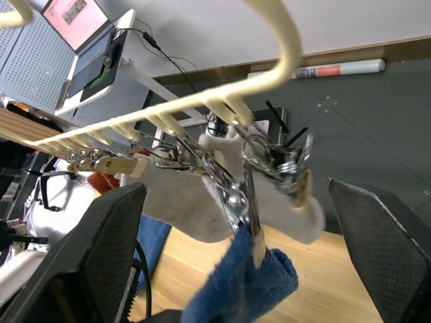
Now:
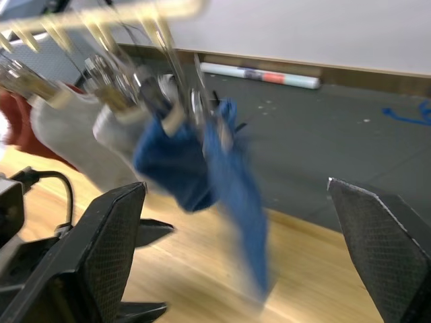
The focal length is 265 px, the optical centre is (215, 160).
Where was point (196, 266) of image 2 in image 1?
[289, 313]
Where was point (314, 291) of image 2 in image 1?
out of view
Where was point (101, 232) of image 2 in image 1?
on the gripper
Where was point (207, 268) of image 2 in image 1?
[301, 314]
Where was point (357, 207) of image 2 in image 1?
on the gripper
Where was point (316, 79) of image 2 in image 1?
[379, 61]
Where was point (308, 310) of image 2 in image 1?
out of view
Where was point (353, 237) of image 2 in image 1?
on the gripper
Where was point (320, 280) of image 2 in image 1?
out of view
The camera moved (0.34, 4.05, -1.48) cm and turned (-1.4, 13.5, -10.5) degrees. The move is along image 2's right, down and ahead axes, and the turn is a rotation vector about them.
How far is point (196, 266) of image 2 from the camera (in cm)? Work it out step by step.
Match in image 1: (289, 313)
Lens distortion: small
With the camera's turn undone = (289, 313) rotated by (1.4, -13.5, 10.5) degrees = (197, 306)
Disparity in y = 306 - 266 = 40 px
Pixels from centre = 306 - 160 = 146 px
Depth = (focal length × move down - pixels from centre × move ahead) / disparity = (265 × 4.05 - 146 × (-1.48)) / 40 = (1073.25 - (-216.08)) / 40 = 1289.33 / 40 = 32.2 cm
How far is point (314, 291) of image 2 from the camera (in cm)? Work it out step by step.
Match in image 1: out of view, so can't triangulate
Estimated depth ≈ 26.6 cm
